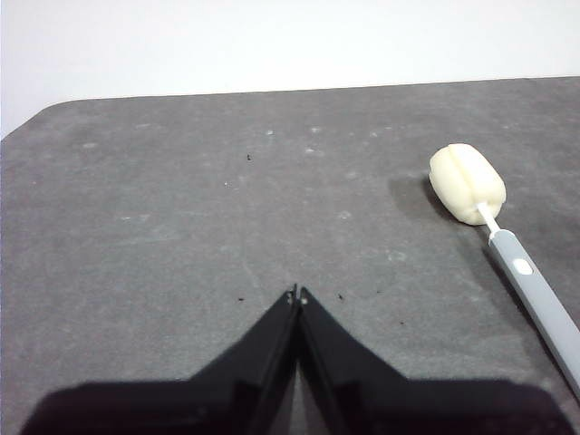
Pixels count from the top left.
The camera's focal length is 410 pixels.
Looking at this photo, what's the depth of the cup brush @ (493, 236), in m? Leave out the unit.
0.320
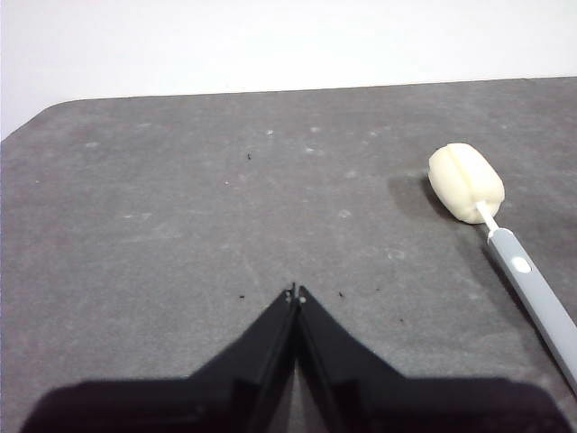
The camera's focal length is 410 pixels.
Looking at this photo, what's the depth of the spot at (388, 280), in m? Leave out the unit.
0.310
